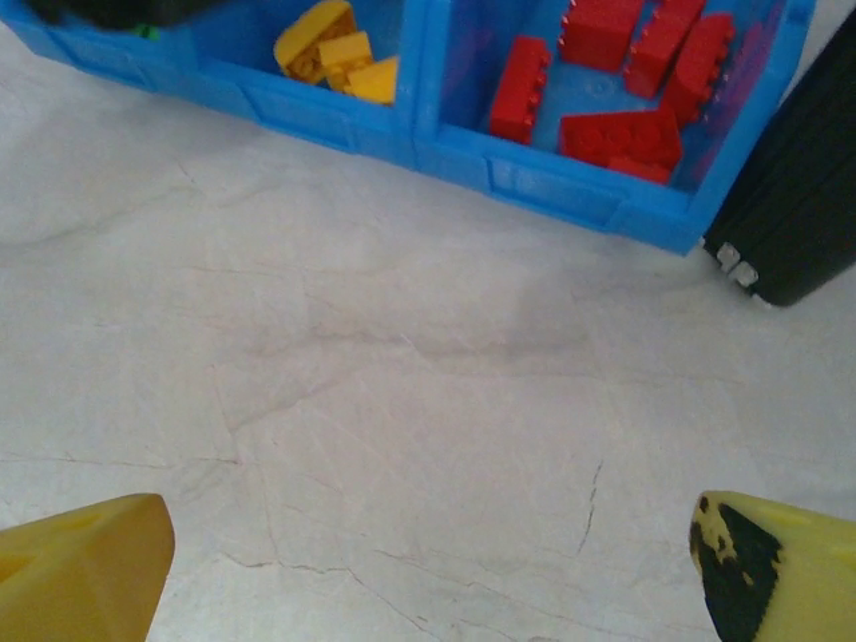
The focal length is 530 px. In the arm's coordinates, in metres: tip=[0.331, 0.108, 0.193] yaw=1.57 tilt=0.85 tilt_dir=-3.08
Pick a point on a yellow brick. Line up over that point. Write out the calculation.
Yellow brick: at (345, 54)
Where the gripper would land: (456, 531)
Gap right in the picture ~ -0.060 m
Gap up in the picture ~ 0.279 m
Picture right, in the arm's axes = (cos(yaw), sin(yaw)) = (cos(1.57), sin(1.57)) = (0.001, 1.000)
Picture up, in the arm's axes = (-sin(yaw), cos(yaw)) = (-1.000, 0.001)
Move = gap right * picture right + gap up * picture up = -0.060 * (0.001, 1.000) + 0.279 * (-1.000, 0.001) = (-0.279, -0.060) m
New position = tip + move = (0.331, 0.108) + (-0.279, -0.060) = (0.052, 0.048) m
Length of the move = sqrt((-0.279)**2 + (-0.060)**2) = 0.285 m
Lined up already (within 0.02 m)? 0.285 >= 0.02, so no
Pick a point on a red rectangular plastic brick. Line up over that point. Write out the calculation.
Red rectangular plastic brick: at (515, 103)
Where the gripper would land: (456, 531)
Gap right in the picture ~ 0.042 m
Gap up in the picture ~ 0.227 m
Picture right, in the arm's axes = (cos(yaw), sin(yaw)) = (cos(1.57), sin(1.57)) = (0.001, 1.000)
Picture up, in the arm's axes = (-sin(yaw), cos(yaw)) = (-1.000, 0.001)
Move = gap right * picture right + gap up * picture up = 0.042 * (0.001, 1.000) + 0.227 * (-1.000, 0.001) = (-0.227, 0.042) m
New position = tip + move = (0.331, 0.108) + (-0.227, 0.042) = (0.104, 0.150) m
Length of the move = sqrt((-0.227)**2 + 0.042**2) = 0.231 m
Lined up already (within 0.02 m)? 0.231 >= 0.02, so no
